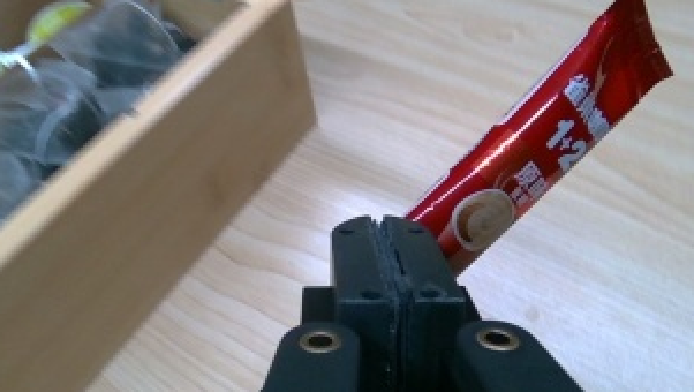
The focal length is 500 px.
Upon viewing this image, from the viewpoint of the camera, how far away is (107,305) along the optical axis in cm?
18.6

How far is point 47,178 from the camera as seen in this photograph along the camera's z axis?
0.597 ft

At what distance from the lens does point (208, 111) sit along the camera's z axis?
0.635 ft

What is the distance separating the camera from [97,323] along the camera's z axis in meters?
0.18

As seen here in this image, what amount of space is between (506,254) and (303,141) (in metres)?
0.11

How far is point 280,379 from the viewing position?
0.06 metres

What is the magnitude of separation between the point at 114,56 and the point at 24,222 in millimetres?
83

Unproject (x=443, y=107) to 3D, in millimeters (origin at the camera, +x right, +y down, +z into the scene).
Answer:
(50, -45, 262)

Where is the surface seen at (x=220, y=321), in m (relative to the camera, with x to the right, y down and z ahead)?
(-0.053, 0.052, 0.205)

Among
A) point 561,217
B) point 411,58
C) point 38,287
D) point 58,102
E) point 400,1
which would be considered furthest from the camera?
point 400,1

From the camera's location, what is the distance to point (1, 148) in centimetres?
18.9

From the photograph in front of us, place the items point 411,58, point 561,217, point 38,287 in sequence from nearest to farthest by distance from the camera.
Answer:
point 38,287, point 561,217, point 411,58

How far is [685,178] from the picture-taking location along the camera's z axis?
0.728 feet

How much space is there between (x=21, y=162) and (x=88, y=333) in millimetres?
68

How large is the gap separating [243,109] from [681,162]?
0.19 m

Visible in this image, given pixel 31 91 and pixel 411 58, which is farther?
pixel 411 58

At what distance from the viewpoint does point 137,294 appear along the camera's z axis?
0.20 m

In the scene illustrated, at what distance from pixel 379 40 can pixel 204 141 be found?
0.14 metres

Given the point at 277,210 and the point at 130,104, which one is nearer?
the point at 130,104

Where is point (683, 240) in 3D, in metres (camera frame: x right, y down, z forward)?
(0.136, 0.018, 0.205)

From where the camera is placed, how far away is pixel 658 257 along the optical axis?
202mm

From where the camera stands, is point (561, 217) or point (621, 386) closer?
point (621, 386)

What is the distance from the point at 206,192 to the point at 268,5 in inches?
3.16
